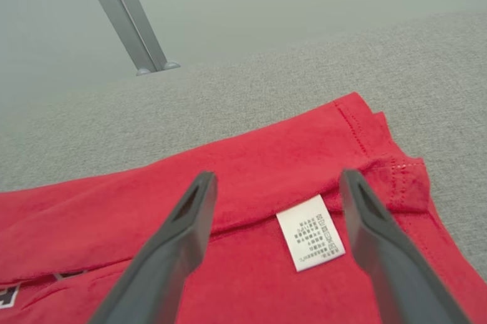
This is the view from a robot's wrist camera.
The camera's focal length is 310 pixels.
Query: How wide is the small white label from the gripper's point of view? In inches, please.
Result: 1.0 inches
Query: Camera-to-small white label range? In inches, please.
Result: 6.2 inches
